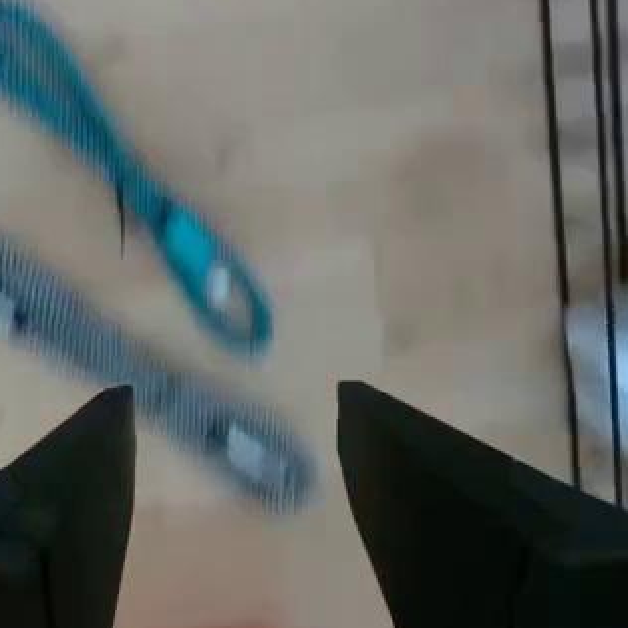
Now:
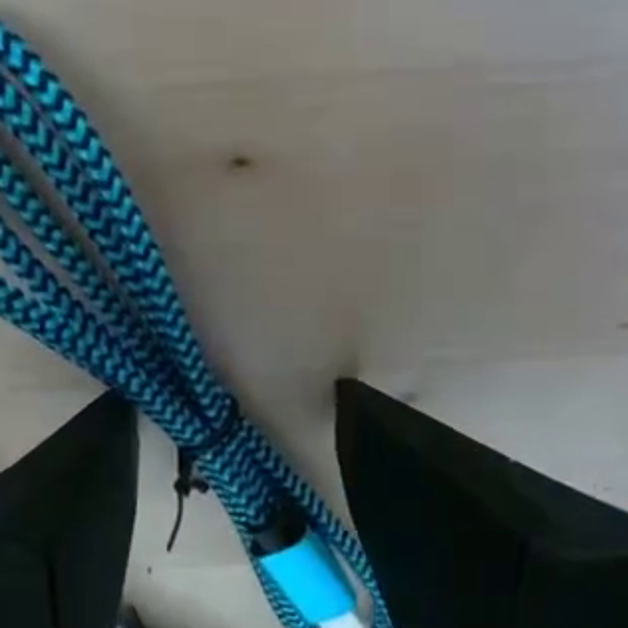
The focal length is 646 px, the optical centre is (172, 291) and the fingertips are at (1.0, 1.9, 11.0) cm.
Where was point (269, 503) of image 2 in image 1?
[157, 206]
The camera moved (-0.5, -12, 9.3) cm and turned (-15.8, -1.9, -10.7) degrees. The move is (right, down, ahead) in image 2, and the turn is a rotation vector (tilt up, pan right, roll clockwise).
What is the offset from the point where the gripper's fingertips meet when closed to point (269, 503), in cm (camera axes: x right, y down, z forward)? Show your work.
Match in image 1: (157, 206)
Lens distortion: small
With the camera's turn undone = (157, 206) rotated by (15.8, 1.9, 10.7) degrees = (213, 15)
Parallax in y = 15 − 503 = -488 px
Pixels from centre = 15 − 291 = -276 px
Depth = (focal length × move down − pixels from centre × move ahead) / parallax = (646 × (-12) − (-276) × 9.3) / (-488) = (-7752 − (-2566.8)) / (-488) = -5185.2 / (-488) = 10.6 cm
Right of the camera = (x − centre x) × depth / focal length = (269 − 172) × 10.6 / 646 = 1.6 cm
Down from the camera = (y − centre y) × depth / focal length = (503 − 291) × 10.6 / 646 = 3.5 cm
From the fingertips = (right, down, depth) − fingertips = (1.6, 3.5, 10.6) − (1.0, 1.9, 11.0) = (0.6, 1.6, -0.4) cm
Between the fingers? maybe
